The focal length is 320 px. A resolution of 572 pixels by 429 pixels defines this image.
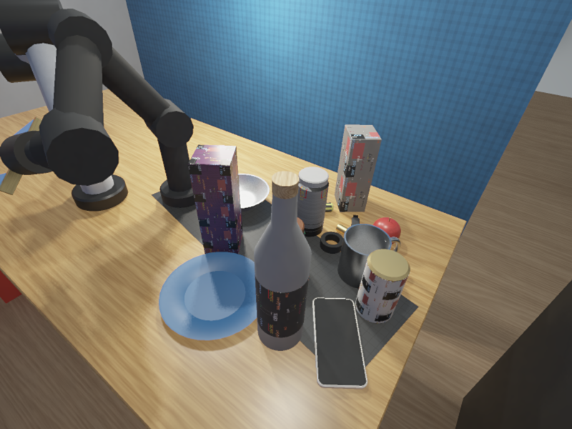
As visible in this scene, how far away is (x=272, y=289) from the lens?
0.417 metres

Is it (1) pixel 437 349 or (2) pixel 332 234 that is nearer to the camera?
(2) pixel 332 234

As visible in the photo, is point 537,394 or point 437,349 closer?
point 537,394

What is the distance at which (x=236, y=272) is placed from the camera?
626 millimetres

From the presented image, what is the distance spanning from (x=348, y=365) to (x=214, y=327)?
221mm

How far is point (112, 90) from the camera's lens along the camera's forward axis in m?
0.591

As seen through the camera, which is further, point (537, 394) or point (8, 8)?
point (537, 394)

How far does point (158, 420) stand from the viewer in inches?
17.01

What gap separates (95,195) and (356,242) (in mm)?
610

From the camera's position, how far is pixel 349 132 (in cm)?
69.3

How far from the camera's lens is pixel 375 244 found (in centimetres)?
63.4

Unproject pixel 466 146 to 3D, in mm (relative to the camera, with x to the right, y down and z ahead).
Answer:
(485, -182, 864)

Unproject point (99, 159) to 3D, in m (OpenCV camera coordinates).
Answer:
(-0.244, -0.073, 0.421)

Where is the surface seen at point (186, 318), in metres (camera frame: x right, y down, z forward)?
(-0.168, 0.175, 0.541)

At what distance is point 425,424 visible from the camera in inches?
41.62

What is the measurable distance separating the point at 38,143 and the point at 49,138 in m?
0.066

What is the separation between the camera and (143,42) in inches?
55.93

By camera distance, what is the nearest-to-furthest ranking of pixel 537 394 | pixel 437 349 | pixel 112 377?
pixel 112 377 < pixel 537 394 < pixel 437 349

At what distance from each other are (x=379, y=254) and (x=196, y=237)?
397 millimetres

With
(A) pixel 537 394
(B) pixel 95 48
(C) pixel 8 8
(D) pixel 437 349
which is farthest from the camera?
(D) pixel 437 349

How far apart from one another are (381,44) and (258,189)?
510 mm

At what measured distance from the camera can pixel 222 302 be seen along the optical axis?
1.882ft

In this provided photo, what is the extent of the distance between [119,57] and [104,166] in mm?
260
